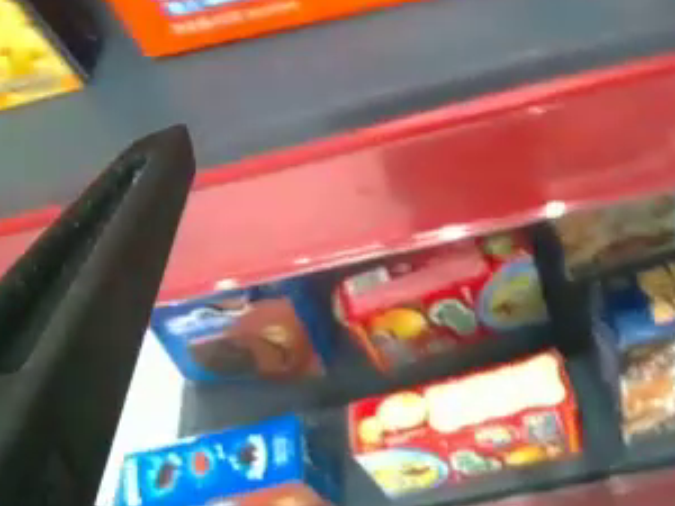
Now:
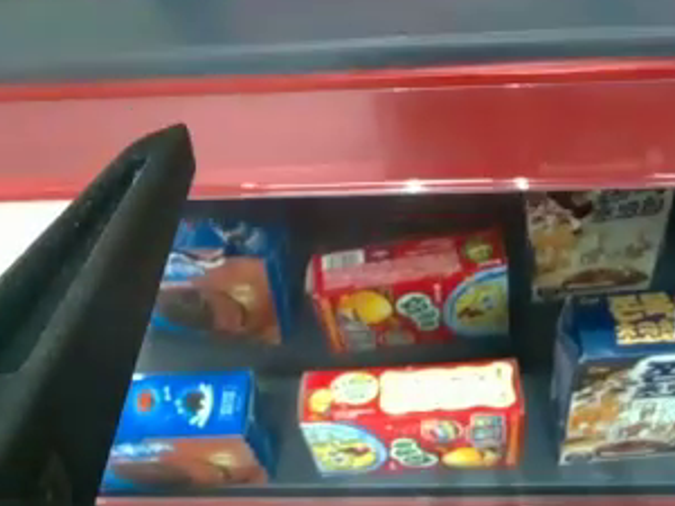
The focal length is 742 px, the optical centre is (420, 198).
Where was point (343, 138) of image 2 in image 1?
[306, 215]
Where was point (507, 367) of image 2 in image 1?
[550, 361]
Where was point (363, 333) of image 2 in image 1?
[403, 349]
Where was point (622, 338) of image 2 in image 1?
[658, 315]
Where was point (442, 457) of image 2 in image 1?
[504, 460]
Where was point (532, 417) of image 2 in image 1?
[587, 403]
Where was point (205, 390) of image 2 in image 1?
[256, 441]
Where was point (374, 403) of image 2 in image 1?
[424, 423]
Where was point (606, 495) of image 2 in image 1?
out of view
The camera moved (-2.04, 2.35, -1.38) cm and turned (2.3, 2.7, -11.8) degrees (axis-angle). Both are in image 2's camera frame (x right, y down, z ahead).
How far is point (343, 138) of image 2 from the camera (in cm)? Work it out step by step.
In image 1: (306, 215)
Lens distortion: small
With the camera's turn undone = (306, 215) rotated by (-2.3, -2.7, 11.8) degrees = (266, 217)
Parallax in y = 217 - 138 = 79 px
Pixels from centre = 217 - 198 = 19 px
Depth = (focal length × move down - pixels from centre × move ahead) / parallax = (742 × 2.35 - 19 × (-1.38)) / 79 = (1743.7 - (-26.22)) / 79 = 1769.92 / 79 = 22.4 cm
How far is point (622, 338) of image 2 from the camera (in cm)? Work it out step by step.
In image 1: (658, 315)
Lens distortion: small
With the camera's turn undone = (658, 315) rotated by (-2.3, -2.7, 11.8) degrees = (590, 386)
Parallax in y = 386 - 338 = 48 px
Pixels from centre = 386 - 198 = 188 px
Depth = (focal length × move down - pixels from centre × move ahead) / parallax = (742 × 2.35 - 188 × (-1.38)) / 48 = (1743.7 - (-259.44)) / 48 = 2003.14 / 48 = 41.7 cm
